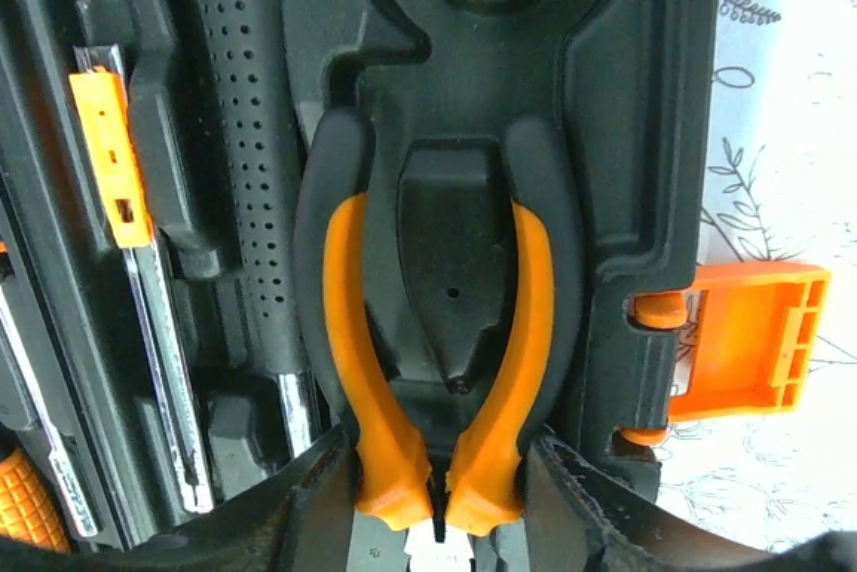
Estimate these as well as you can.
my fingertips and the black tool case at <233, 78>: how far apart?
Around 3.8 in
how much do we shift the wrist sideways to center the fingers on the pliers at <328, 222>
Left: 0.9 in
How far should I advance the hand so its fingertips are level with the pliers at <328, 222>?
Around 0.5 in
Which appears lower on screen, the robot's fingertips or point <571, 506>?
Point <571, 506>
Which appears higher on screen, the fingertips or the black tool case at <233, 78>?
The black tool case at <233, 78>
